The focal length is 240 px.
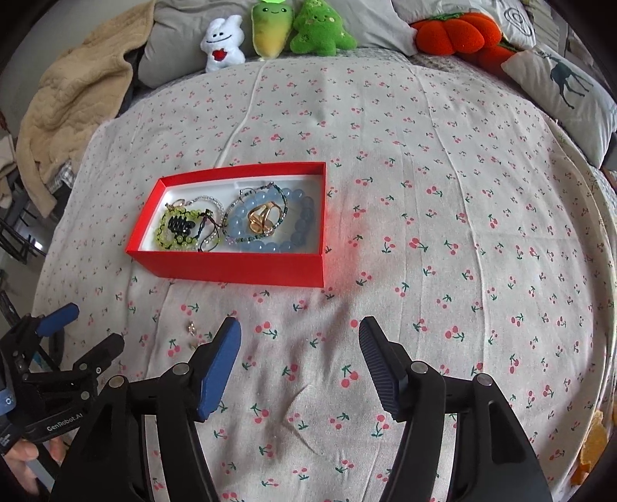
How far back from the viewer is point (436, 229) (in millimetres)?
204

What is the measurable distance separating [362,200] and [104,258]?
34.4 cm

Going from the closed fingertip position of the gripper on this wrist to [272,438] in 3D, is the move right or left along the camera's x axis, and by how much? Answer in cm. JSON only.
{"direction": "left", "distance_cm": 2.3}

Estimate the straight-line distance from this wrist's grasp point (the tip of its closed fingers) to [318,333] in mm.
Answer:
56

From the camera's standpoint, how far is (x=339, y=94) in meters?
0.308

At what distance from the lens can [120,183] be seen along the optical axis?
0.326 metres

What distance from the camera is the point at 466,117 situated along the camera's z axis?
26.8cm

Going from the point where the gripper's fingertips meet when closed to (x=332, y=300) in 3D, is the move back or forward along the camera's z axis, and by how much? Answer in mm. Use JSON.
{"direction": "forward", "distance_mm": 62}

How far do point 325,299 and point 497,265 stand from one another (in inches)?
6.93

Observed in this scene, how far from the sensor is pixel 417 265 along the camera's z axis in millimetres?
189

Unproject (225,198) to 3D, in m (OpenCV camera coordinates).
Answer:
(-0.074, -0.060, 0.215)

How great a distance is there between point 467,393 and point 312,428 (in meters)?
0.120

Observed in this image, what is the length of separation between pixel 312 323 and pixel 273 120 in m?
0.296

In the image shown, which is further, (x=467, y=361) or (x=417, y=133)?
(x=417, y=133)

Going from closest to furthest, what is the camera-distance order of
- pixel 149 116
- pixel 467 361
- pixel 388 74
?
pixel 467 361, pixel 388 74, pixel 149 116

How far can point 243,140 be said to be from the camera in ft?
0.969

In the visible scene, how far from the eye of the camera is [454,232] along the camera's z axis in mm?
199

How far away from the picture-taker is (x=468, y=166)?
235 millimetres

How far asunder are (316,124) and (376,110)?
105 mm

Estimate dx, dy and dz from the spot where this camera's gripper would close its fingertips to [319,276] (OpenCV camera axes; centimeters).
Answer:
(1.2, -2.5, 5.1)

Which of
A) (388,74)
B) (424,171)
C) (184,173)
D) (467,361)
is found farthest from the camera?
(388,74)

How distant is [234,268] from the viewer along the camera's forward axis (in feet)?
0.592

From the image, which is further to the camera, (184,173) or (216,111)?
(216,111)

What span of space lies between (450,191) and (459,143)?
11.8cm

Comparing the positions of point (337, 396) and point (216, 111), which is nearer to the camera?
point (337, 396)

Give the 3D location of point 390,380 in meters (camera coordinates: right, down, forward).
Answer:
(0.031, 0.042, 0.071)

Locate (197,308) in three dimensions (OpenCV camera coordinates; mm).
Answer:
(-98, 45, 205)
